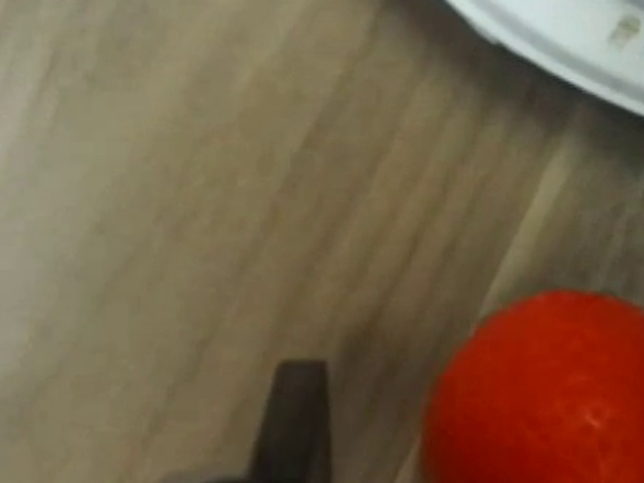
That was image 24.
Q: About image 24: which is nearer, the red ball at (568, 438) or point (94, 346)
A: the red ball at (568, 438)
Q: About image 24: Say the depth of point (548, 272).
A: 18.7 cm
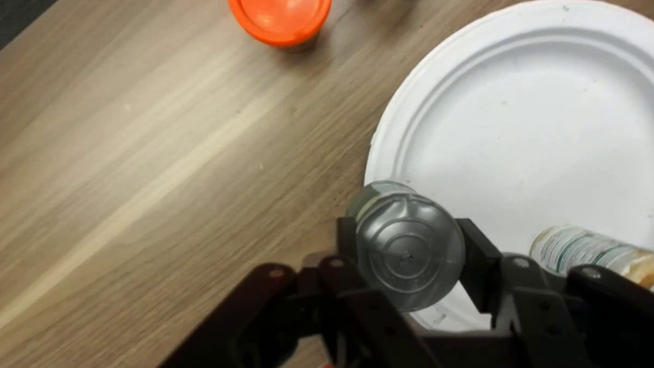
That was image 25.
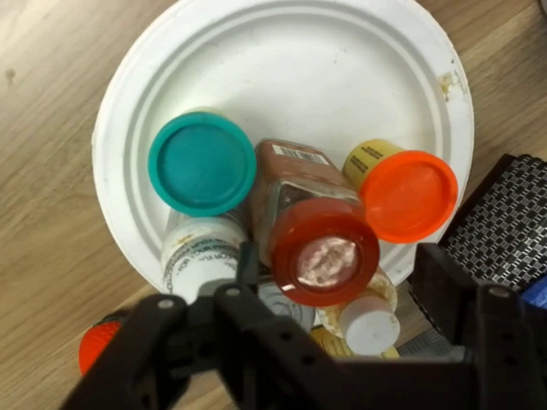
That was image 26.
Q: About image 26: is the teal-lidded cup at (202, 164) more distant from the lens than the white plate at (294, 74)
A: no
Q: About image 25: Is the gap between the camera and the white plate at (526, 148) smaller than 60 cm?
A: yes
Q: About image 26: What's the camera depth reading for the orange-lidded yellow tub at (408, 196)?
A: 21.8 cm
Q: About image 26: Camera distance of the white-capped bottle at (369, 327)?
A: 19.3 cm
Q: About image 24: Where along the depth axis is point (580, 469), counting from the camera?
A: 14.2 cm
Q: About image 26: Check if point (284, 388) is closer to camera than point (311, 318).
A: yes
